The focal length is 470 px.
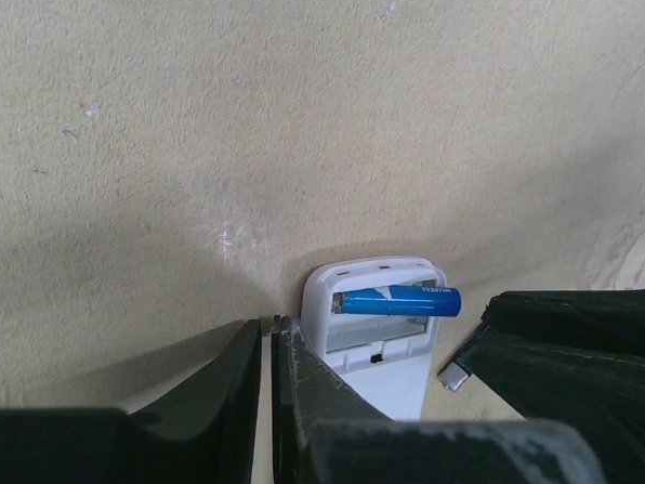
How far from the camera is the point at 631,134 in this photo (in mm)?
234

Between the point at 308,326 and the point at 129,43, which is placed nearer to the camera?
the point at 129,43

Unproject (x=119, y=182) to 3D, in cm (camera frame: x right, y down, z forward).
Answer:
(-5.2, -1.5, 11.6)

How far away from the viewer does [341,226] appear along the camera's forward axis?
6.19 inches

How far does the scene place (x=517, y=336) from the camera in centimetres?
16.6

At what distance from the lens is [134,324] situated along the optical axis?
129 mm

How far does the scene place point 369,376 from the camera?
0.537 ft

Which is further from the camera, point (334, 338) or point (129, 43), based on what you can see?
point (334, 338)

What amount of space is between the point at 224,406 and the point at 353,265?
8.1 centimetres

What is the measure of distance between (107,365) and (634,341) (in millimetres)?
156

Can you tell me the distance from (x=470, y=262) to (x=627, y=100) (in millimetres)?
112

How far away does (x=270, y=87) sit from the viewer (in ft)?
0.425

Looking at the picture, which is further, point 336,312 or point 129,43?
point 336,312

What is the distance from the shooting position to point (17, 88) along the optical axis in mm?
99

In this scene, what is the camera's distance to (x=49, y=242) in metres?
0.111

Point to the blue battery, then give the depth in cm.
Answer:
(397, 300), 15.5 cm

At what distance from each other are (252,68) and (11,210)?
0.230ft

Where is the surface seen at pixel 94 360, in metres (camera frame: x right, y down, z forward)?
(-0.064, 0.033, 0.126)
